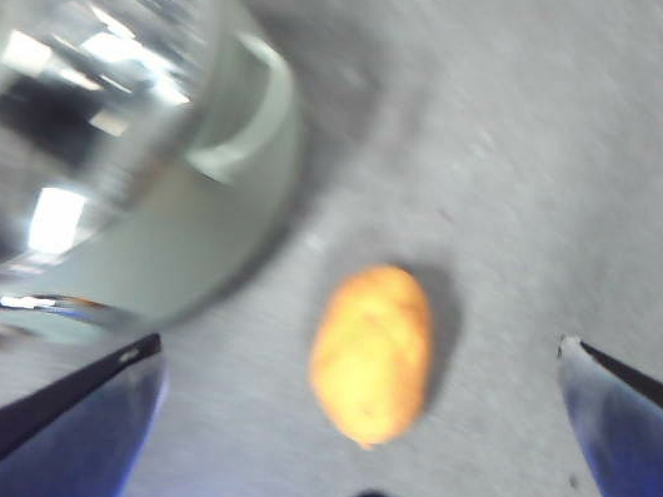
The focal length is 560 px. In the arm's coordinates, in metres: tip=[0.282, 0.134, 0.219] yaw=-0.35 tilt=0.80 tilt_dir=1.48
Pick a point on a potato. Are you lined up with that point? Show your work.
Potato: pixel (373, 352)
Spot straight below the gripper: (453, 424)
Gap right in the picture ≈ -0.034 m
Gap up in the picture ≈ 0.031 m
Picture right, in the arm's axes = (cos(yaw), sin(yaw)) = (cos(-0.35), sin(-0.35)) = (0.939, -0.343)
Picture up, in the arm's axes = (-sin(yaw), cos(yaw)) = (0.343, 0.939)
Move = gap right × picture right + gap up × picture up = -0.034 × (0.939, -0.343) + 0.031 × (0.343, 0.939) = (-0.021, 0.041) m
Goal = tip + move = (0.282, 0.134) + (-0.021, 0.041) = (0.261, 0.175) m
Length of the move = √((-0.021)² + 0.041²) = 0.046 m
Lined up (within 0.02 m)? 0.046 ≥ 0.02, so no
